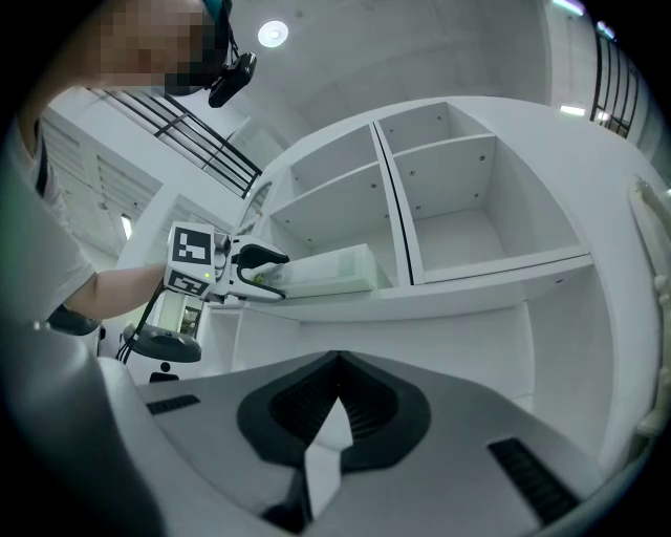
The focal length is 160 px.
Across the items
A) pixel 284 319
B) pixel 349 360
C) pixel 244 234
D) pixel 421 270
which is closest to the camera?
pixel 349 360

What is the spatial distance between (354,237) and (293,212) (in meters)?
0.239

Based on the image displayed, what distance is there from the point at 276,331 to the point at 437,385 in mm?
485

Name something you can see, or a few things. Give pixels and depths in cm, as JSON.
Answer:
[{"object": "case", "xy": [329, 272], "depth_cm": 23.0}, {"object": "shelf", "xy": [473, 290], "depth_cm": 15.6}]

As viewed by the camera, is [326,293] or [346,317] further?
[346,317]

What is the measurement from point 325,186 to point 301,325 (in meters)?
0.463

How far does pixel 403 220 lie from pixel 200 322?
753.1 centimetres

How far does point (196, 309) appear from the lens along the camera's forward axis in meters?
5.099

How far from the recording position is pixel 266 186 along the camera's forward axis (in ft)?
2.184

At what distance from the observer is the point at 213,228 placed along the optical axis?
19.7cm

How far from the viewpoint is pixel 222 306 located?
44.3 centimetres

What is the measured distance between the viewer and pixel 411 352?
0.352 meters

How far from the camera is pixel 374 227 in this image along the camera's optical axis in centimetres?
53.7

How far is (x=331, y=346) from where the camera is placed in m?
0.462

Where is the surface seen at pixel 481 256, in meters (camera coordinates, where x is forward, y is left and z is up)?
(0.345, -0.396, 0.036)

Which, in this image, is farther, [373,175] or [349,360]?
[373,175]

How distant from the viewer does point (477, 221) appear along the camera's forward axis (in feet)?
1.244

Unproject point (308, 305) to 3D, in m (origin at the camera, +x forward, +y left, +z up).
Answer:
(0.279, 0.052, -0.066)
